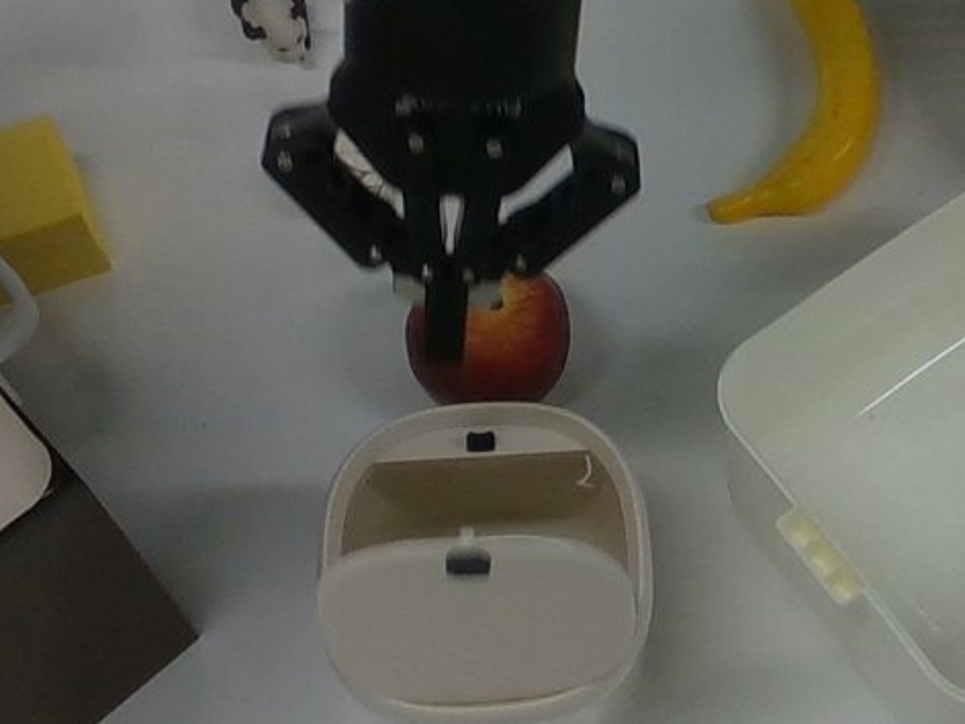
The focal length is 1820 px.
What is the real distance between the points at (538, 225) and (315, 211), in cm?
7.9
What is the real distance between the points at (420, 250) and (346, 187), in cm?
3.3
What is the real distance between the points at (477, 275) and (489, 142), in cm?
6.0
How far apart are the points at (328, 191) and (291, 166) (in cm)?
1.5
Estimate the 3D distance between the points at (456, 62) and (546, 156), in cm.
6.3
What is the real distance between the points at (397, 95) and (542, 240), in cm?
8.6
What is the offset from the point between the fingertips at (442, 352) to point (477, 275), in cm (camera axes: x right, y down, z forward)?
1.7, -2.7, -3.8
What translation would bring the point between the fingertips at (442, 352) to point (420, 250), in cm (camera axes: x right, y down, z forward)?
-0.2, -3.5, -4.5
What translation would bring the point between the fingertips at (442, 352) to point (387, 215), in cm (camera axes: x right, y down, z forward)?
-1.5, -4.8, -3.1
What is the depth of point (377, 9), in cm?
54.5
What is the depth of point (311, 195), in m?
0.61
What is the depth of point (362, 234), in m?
0.62
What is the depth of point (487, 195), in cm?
60.3
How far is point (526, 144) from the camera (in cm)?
59.8
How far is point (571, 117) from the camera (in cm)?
59.4
